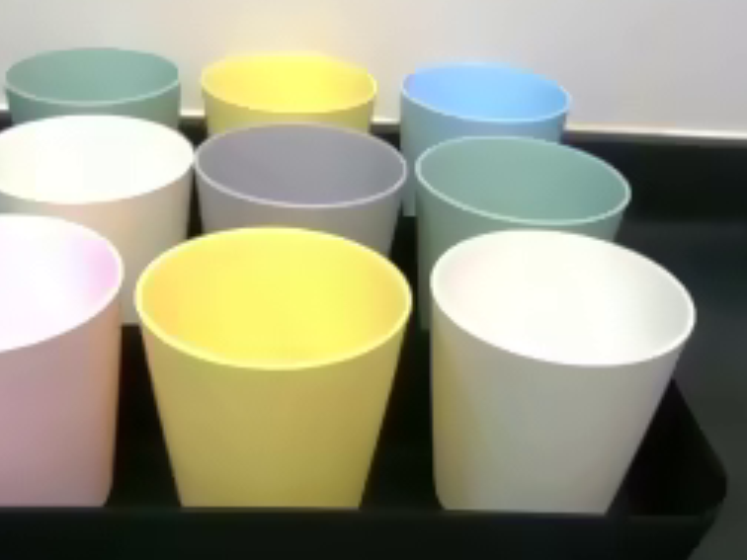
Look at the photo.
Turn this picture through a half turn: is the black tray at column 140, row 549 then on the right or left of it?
Right.
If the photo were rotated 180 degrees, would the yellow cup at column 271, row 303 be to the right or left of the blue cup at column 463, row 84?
Right.
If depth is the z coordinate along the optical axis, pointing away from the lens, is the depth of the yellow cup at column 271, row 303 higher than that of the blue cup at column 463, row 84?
No.
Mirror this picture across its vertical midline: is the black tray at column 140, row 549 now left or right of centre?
Right.
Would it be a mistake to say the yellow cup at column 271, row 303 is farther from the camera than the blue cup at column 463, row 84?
Yes.
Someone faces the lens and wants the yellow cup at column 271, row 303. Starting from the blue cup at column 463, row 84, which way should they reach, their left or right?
Right.
